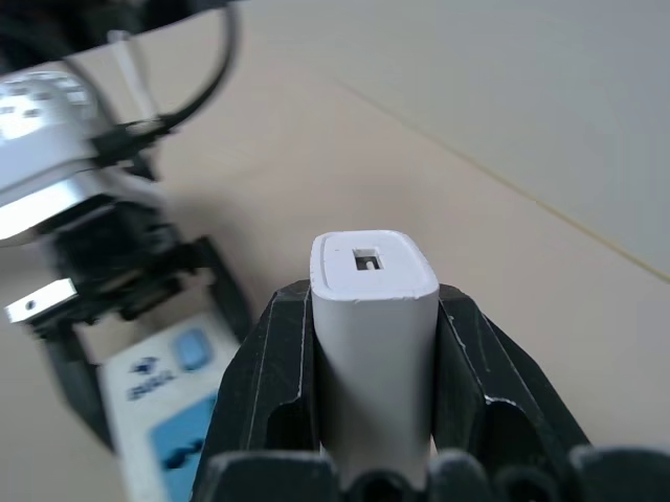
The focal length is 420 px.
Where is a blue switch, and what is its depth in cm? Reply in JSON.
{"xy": [192, 344], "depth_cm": 18.6}
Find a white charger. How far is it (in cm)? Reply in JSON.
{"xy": [375, 287], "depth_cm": 6.9}
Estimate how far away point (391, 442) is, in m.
0.075
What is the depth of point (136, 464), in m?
0.154
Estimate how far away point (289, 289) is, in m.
0.086
